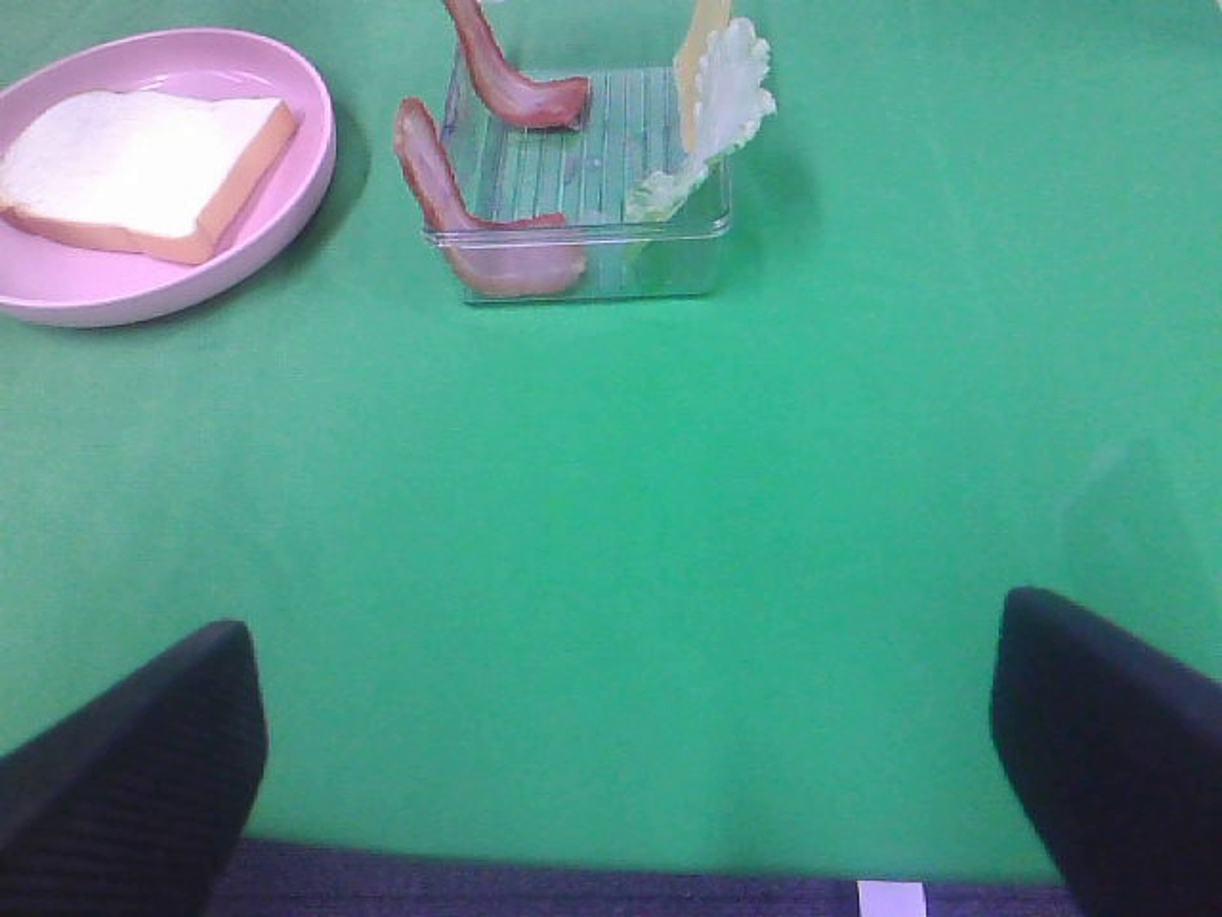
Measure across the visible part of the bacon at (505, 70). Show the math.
True size ≈ 7.2 cm
Opposite edges: (459, 37), (579, 123)
Apparent size = sqrt((579 - 459)^2 + (123 - 37)^2) = 148 px
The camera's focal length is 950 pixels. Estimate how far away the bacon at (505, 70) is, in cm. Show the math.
Distance from the camera = focal length * true size / apparent size = 950 * 7.2 / 148 = 46.2 cm
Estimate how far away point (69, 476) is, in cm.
40.7
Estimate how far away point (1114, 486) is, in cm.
36.3
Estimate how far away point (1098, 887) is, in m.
0.100
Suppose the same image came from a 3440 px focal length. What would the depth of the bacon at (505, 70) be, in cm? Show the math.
Distance from the camera = focal length * true size / apparent size = 3440 * 7.2 / 148 = 167.4 cm
